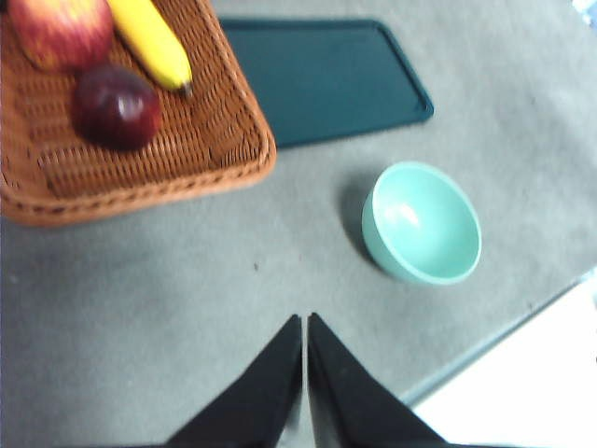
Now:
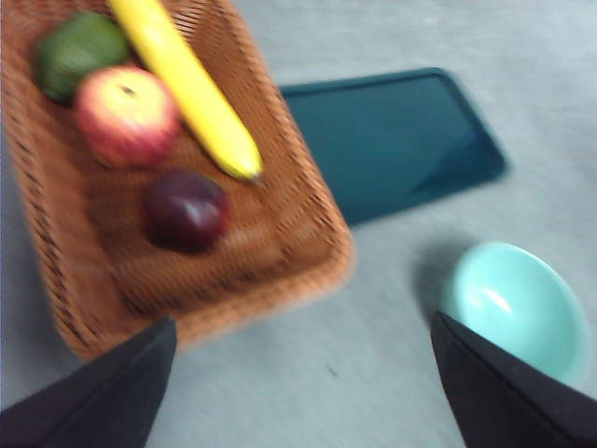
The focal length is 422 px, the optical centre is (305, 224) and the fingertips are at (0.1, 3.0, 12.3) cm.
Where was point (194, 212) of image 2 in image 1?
[122, 102]
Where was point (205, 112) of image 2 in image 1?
[139, 21]
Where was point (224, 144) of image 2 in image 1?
[155, 52]
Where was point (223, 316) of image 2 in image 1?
[148, 197]
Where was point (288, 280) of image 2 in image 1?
[214, 174]
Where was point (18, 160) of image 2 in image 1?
out of view
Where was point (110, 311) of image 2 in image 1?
[35, 187]
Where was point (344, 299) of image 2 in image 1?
[272, 209]
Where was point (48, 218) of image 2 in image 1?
out of view
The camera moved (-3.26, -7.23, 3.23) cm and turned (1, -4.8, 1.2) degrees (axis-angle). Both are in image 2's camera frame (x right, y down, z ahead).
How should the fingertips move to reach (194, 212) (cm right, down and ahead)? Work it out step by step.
Same point in image 1: (122, 102)
Lens distortion: small
Corrected for the turn = (122, 102) rotated by (-1, 4.8, -1.2) degrees = (161, 117)
Parallax in y = 117 - 212 = -95 px
Pixels from centre = 117 - 224 = -107 px
Depth = (focal length * move down - pixels from centre * move ahead) / parallax = (422 * (-7.23) - (-107) * 3.23) / (-95) = (-3051.06 - (-345.61)) / (-95) = -2705.45 / (-95) = 28.5 cm
Right of the camera = (x - centre x) * depth / focal length = (194 - 305) * 28.5 / 422 = -7.5 cm
Down from the camera = (y - centre y) * depth / focal length = (212 - 224) * 28.5 / 422 = -0.8 cm
Offset = (right, down, depth) - fingertips = (-7.5, -0.8, 28.5) - (0.1, 3.0, 12.3) = (-7.6, -3.8, 16.2) cm
If I closed now, would that point be between the fingertips? no
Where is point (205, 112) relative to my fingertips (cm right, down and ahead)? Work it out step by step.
Same point in image 1: (139, 21)
Lens distortion: small
Corrected for the turn = (139, 21) rotated by (-1, 4.8, -1.2) degrees = (176, 39)
Parallax in y = 39 - 112 = -73 px
Pixels from centre = 39 - 224 = -185 px
Depth = (focal length * move down - pixels from centre * move ahead) / parallax = (422 * (-7.23) - (-185) * 3.23) / (-73) = (-3051.06 - (-597.55)) / (-73) = -2453.51 / (-73) = 33.6 cm
Right of the camera = (x - centre x) * depth / focal length = (205 - 305) * 33.6 / 422 = -8.0 cm
Down from the camera = (y - centre y) * depth / focal length = (112 - 224) * 33.6 / 422 = -8.9 cm
Offset = (right, down, depth) - fingertips = (-8.0, -8.9, 33.6) - (0.1, 3.0, 12.3) = (-8.1, -11.9, 21.3) cm
If I closed now, would that point be between the fingertips? no
